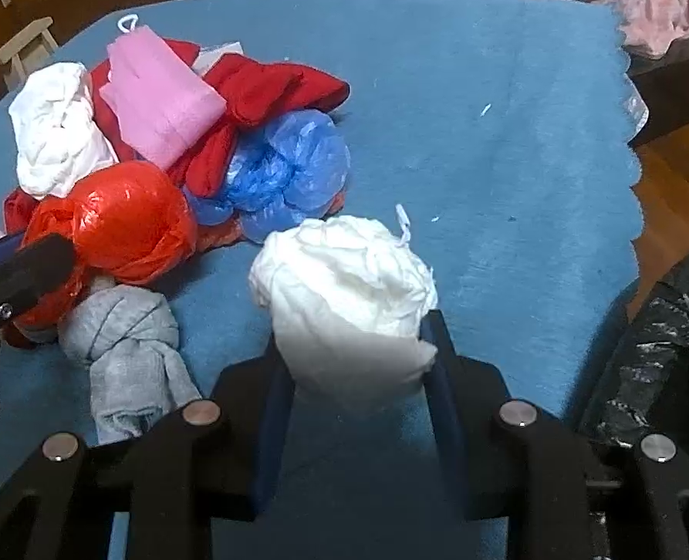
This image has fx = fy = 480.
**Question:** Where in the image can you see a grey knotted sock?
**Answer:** (126,345)

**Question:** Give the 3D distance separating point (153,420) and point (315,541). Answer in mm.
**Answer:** ~71 millimeters

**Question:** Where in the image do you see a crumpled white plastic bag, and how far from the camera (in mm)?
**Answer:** (350,299), 117 millimeters

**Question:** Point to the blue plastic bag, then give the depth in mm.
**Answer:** (288,168), 201 millimeters

